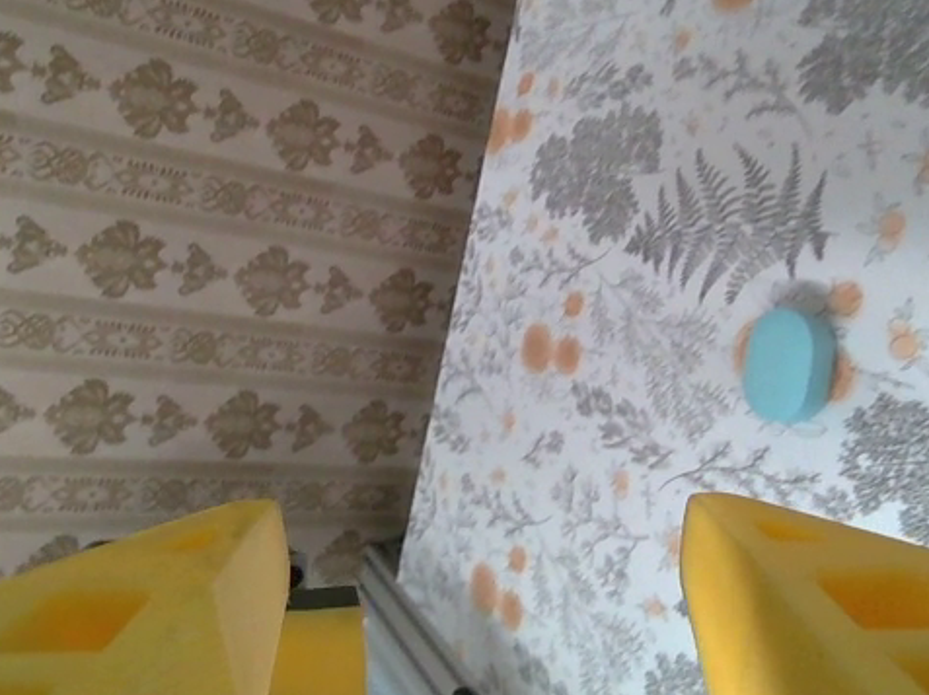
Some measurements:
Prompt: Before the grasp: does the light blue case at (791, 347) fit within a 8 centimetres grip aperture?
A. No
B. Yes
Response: B

